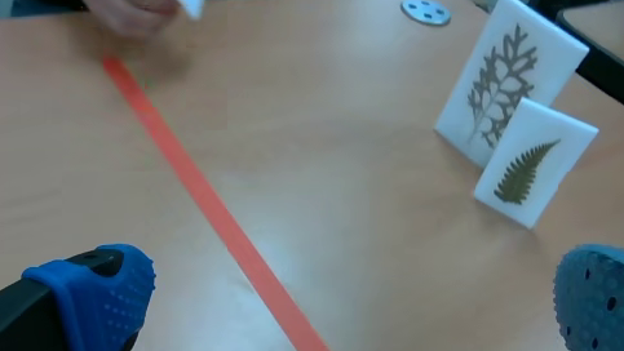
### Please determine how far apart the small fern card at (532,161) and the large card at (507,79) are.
8.5cm

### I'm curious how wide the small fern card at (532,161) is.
6.2cm

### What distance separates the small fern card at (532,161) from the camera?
44.2cm

